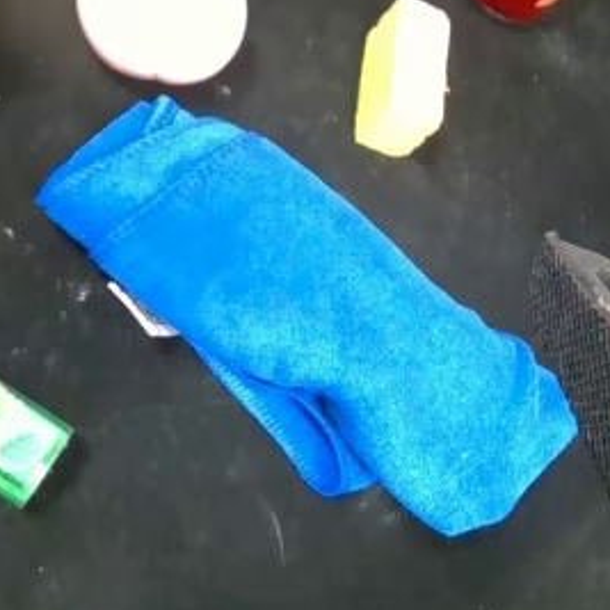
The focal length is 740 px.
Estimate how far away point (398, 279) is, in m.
0.26
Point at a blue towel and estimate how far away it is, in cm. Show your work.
Location: (403, 396)
Endpoints: (86, 149), (519, 496)
Apparent span = sqrt((519 - 86)**2 + (496 - 149)**2) = 555 px
Real span ~ 19.6 cm
Depth = focal length * real span / apparent span = 740 * 19.6 / 555 = 26.1 cm
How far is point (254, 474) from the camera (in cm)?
27.8
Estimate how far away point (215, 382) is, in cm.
28.5
